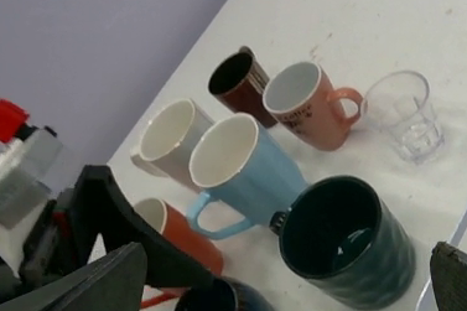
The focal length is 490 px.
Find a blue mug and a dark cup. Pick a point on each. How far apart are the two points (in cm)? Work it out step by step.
Blue mug: pixel (259, 171), depth ~ 43.6 cm
Dark cup: pixel (344, 243), depth ~ 44.4 cm
Offset across the image ~ 10.1 cm
Depth offset = 44.4 - 43.6 = 0.8 cm
Distance = sqrt(offset across the image**2 + depth offset**2) = sqrt(10.1**2 + 0.8**2) = 10.1 cm
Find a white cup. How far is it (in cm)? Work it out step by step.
Location: (174, 131)
Edge pixels: (163, 175), (191, 101)
Size in the image = sqrt((191 - 163)**2 + (175 - 101)**2) = 79 px
True size ~ 8.6 cm
Distance from the camera = focal length * true size / size in the image = 490 * 8.6 / 79 = 53.3 cm
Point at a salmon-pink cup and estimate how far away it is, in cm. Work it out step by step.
Location: (300, 97)
Edge pixels: (273, 78), (349, 128)
Size in the image = sqrt((349 - 273)**2 + (128 - 78)**2) = 91 px
True size ~ 9.7 cm
Distance from the camera = focal length * true size / size in the image = 490 * 9.7 / 91 = 52.2 cm
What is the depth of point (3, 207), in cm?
23.7
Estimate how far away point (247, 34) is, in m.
0.78
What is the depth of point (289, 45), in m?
0.69
